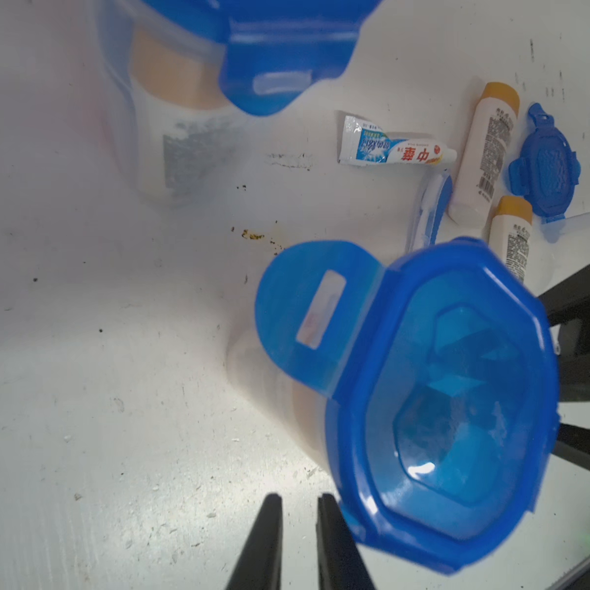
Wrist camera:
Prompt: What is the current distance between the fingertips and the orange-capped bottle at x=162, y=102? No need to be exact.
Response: about 11 centimetres

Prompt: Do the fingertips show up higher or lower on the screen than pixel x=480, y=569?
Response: higher

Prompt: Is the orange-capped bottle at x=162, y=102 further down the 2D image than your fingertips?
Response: no

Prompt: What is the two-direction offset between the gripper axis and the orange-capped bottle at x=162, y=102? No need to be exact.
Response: left: 4 centimetres, then up: 10 centimetres

